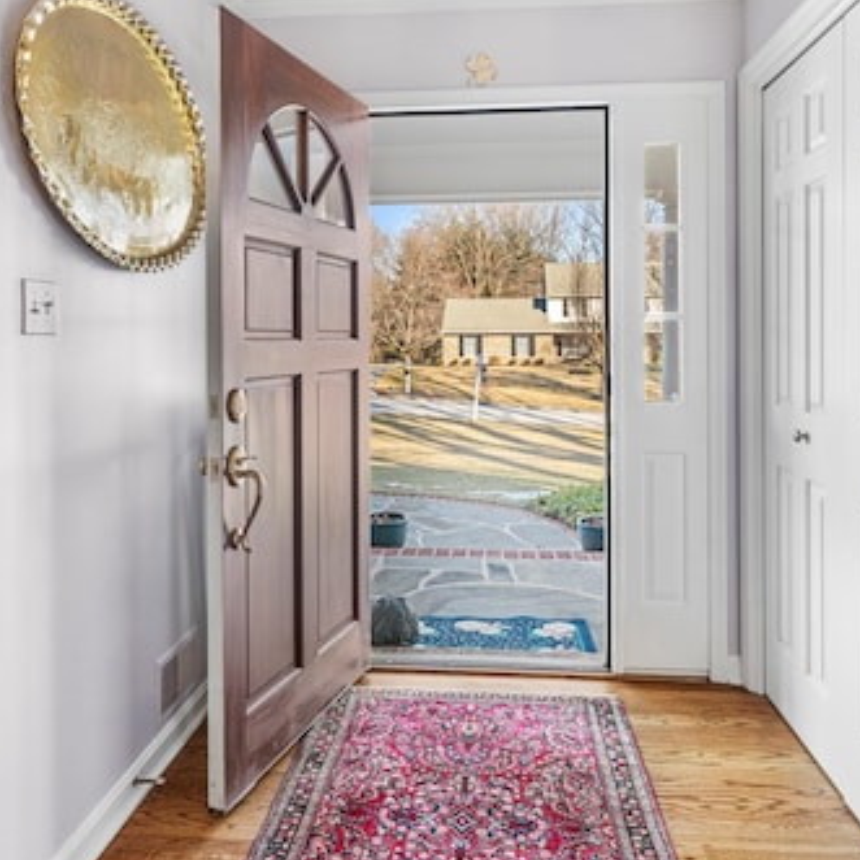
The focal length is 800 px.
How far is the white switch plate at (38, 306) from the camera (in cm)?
167.3
